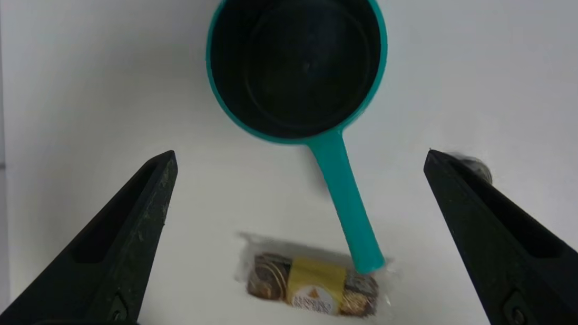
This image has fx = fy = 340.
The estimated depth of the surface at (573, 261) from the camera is 7.6 cm.
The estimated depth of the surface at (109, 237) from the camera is 8.0 cm.
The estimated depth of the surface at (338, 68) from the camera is 26.7 cm.
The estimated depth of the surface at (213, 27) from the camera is 21.4 cm.
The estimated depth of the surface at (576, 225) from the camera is 25.4 cm.
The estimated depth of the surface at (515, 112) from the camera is 25.1 cm.
